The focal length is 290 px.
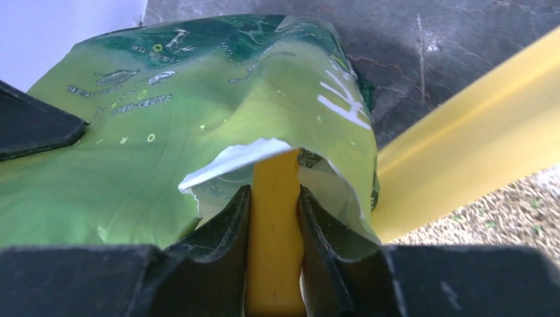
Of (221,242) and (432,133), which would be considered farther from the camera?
(432,133)

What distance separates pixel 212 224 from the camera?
9.5 cm

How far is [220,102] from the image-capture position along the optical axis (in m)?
0.15

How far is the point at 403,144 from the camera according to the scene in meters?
0.15

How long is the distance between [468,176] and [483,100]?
0.03 m

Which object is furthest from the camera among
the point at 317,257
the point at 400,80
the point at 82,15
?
the point at 82,15

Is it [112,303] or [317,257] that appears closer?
[112,303]

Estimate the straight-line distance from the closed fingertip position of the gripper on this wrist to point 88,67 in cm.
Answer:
16.3

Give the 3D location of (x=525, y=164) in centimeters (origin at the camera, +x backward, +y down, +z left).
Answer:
(-11.3, 0.2, -9.9)

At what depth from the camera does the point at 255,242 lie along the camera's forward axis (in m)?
0.10

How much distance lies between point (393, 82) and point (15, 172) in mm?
258

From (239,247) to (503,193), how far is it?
0.22m

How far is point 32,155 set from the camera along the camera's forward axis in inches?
5.39

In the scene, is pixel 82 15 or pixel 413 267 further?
pixel 82 15

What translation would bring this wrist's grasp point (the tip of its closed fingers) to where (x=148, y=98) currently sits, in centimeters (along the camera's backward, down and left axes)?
(-1.9, -5.4, 7.6)

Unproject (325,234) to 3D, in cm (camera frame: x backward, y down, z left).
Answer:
(-8.5, 2.2, -1.4)

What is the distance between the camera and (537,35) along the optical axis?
182mm

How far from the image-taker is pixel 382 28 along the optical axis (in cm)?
23.9

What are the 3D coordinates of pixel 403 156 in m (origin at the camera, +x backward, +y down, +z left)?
(-0.145, -0.002, -0.064)

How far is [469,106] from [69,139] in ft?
0.62

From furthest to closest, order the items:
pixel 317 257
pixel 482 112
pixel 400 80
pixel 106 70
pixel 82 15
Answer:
pixel 82 15, pixel 400 80, pixel 106 70, pixel 482 112, pixel 317 257

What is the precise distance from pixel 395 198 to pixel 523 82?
7.2cm

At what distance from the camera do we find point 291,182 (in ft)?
0.40

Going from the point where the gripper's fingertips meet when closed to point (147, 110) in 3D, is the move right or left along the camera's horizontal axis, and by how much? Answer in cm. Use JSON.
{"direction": "left", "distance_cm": 7.3}

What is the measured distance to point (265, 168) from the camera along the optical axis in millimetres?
129

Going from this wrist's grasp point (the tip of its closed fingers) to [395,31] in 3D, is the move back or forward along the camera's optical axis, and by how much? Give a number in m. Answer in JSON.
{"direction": "forward", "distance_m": 0.083}
